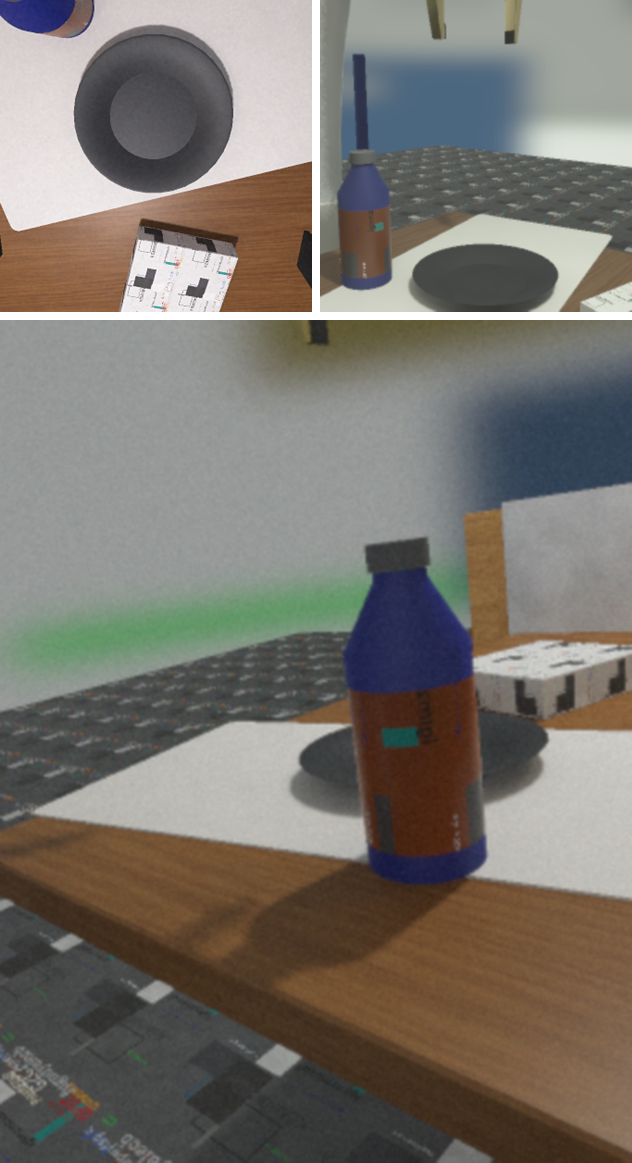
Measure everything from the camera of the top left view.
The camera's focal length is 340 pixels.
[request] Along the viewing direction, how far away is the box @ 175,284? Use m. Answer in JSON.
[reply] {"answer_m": 0.427}
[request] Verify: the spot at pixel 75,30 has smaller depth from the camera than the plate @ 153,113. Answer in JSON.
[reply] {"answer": true}
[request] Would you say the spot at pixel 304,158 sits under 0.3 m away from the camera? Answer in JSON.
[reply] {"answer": false}
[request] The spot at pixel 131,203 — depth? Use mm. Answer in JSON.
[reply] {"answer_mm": 431}
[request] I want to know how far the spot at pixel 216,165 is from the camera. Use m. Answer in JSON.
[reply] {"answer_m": 0.420}
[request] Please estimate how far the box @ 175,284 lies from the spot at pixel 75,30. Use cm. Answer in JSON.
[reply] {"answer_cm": 31.6}
